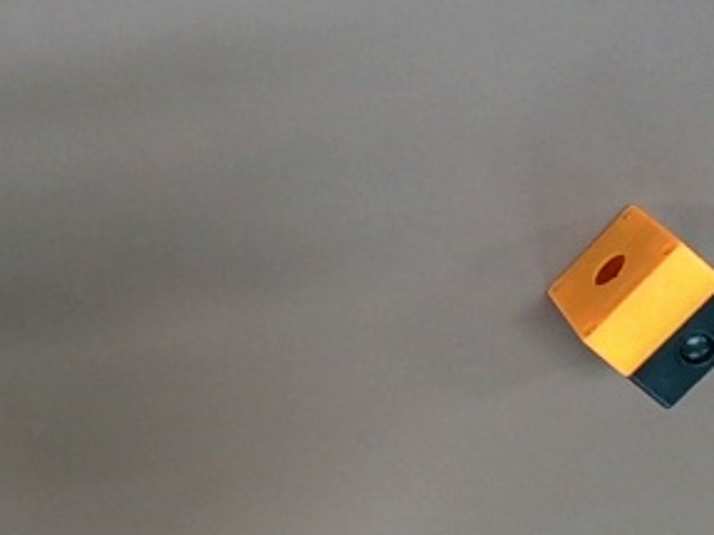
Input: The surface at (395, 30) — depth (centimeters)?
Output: approx. 52.1 centimetres
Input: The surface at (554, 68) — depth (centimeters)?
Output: approx. 53.5 centimetres
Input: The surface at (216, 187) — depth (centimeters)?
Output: approx. 54.3 centimetres
